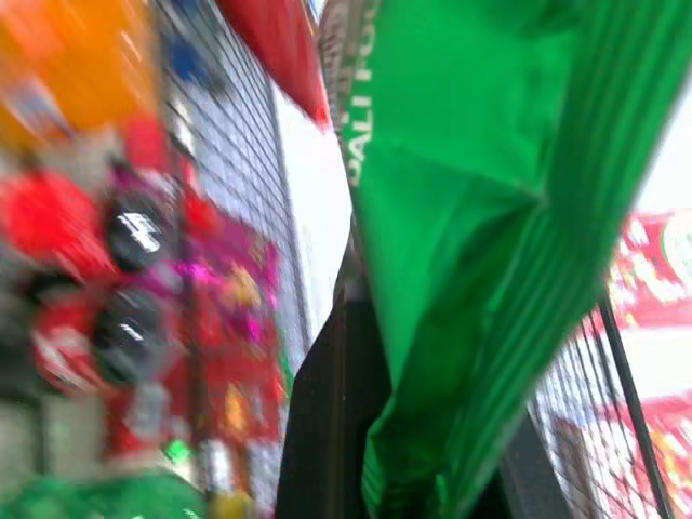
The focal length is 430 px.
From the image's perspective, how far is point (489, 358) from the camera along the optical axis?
6.2 centimetres

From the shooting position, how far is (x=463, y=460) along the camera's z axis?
6.0cm

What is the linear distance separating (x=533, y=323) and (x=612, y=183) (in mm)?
20

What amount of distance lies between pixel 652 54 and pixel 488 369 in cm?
4.3

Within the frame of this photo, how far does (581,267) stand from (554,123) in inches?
0.81

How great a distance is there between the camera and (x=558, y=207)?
5.6cm

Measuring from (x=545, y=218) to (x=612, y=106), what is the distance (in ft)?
0.05

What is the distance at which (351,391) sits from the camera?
6.2 cm

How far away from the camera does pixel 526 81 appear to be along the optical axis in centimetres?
6.1

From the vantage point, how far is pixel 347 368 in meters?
0.06

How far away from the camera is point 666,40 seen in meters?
0.05

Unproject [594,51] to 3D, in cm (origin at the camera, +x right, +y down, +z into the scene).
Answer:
(3.1, -2.6, 5.2)

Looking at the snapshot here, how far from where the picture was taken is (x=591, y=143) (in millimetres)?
53

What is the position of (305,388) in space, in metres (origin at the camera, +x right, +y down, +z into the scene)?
(-0.006, 0.020, 0.066)

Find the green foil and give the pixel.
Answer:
(465,215)
